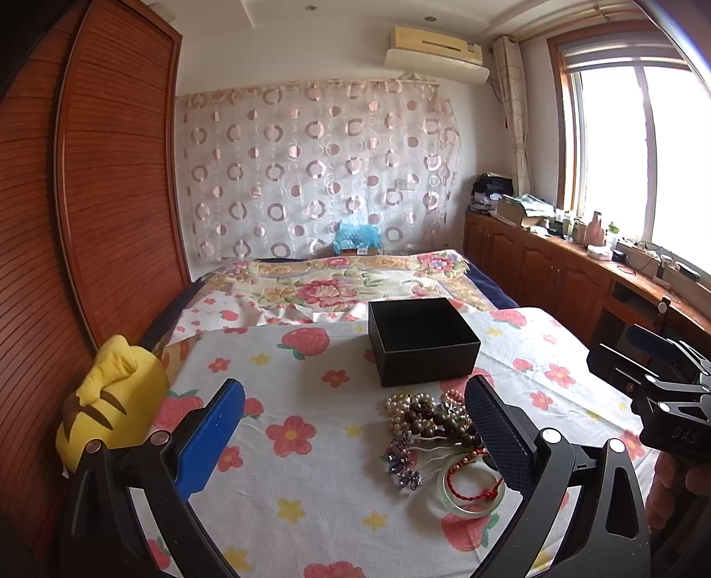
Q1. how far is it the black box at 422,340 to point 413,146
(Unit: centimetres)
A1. 202 cm.

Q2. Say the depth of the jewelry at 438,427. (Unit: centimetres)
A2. 26 cm.

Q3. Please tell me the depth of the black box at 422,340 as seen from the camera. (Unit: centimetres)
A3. 40 cm.

